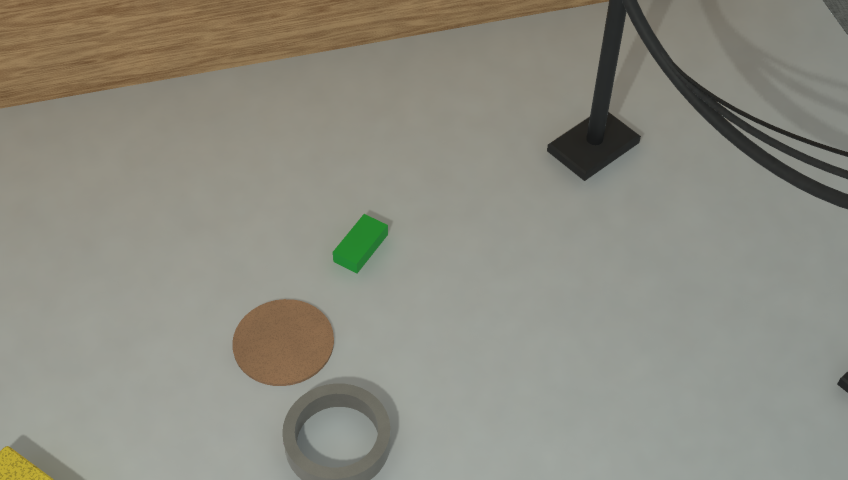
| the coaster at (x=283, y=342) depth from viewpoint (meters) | 1.16 |
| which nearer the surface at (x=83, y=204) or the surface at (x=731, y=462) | surface at (x=731, y=462) |
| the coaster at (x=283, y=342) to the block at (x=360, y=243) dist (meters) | 0.14 |
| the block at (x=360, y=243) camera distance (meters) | 1.22 |
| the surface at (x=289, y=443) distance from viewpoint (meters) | 1.07 |
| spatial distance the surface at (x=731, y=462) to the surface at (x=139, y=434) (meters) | 0.55 |
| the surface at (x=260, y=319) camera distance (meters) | 1.17 |
